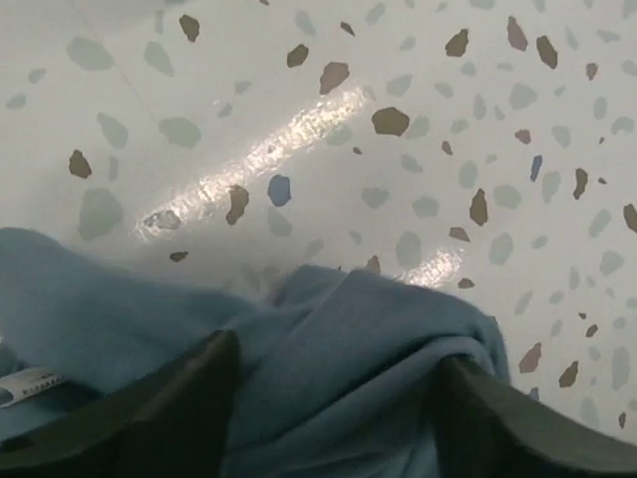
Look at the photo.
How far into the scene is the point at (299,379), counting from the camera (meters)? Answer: Its depth is about 0.14 m.
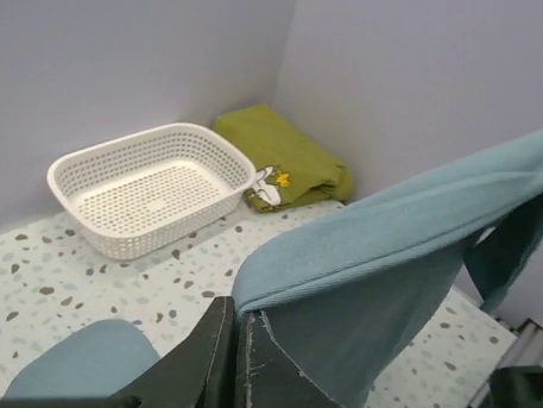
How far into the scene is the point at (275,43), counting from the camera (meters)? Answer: Its depth is about 1.04 m.
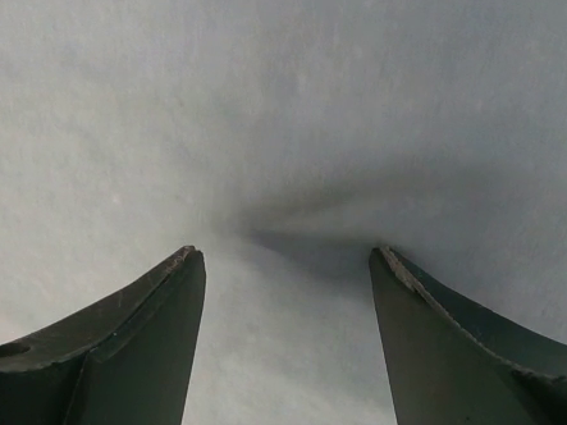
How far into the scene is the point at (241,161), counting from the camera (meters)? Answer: Its depth is about 0.15 m.
